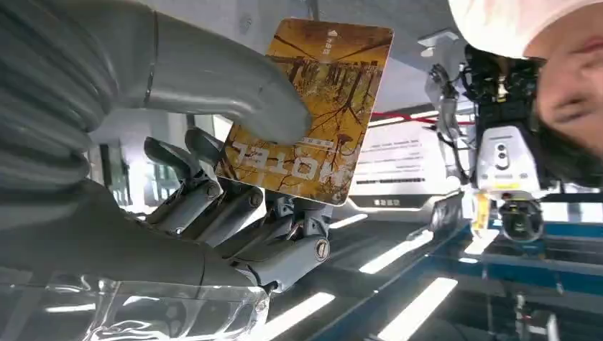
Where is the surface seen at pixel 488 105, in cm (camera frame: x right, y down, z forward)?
(99.2, -34.7, 163.7)

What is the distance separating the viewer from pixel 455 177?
1864mm

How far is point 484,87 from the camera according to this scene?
166.4cm

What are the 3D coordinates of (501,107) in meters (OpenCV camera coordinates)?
(1.030, -0.326, 1.588)

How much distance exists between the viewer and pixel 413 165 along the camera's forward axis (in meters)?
6.972

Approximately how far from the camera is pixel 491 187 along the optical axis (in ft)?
5.329

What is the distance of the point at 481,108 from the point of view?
1663mm

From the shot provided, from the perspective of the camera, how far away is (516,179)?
5.057 ft

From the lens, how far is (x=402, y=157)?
22.985 feet

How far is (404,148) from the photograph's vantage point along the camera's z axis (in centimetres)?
696.0

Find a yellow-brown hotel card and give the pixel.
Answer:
(313,106)
